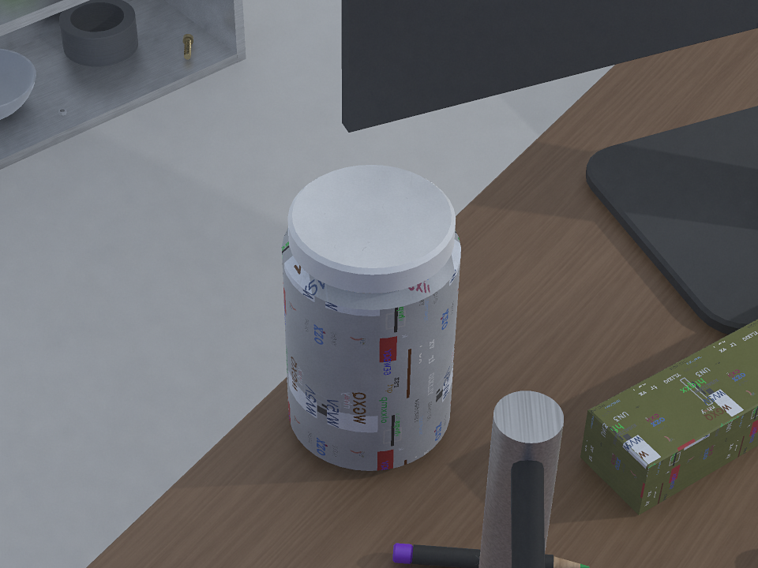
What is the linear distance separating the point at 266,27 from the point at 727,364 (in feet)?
5.230

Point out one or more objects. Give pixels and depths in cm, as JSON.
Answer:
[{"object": "pen", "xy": [458, 557], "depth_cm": 70.1}]

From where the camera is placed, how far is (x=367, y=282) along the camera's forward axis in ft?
2.165

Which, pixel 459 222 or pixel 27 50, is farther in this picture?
pixel 27 50

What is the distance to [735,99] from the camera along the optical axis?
98.0 cm

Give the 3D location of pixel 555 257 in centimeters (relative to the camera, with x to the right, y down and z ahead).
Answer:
(10.1, -1.5, 86.6)

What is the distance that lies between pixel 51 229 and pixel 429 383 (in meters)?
1.281

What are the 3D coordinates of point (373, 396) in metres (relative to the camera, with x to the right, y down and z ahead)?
(-0.002, 0.052, 0.705)

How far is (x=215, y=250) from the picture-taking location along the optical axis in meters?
1.889

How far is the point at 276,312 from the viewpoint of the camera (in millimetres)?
1809

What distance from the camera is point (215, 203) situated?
1955 mm

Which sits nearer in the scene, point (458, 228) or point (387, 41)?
point (387, 41)

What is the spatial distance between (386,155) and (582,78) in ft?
1.098

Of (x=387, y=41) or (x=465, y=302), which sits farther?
(x=465, y=302)

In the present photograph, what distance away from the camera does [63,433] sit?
1666 mm

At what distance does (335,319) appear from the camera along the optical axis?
2.215ft

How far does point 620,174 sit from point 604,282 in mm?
87

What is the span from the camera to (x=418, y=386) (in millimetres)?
710
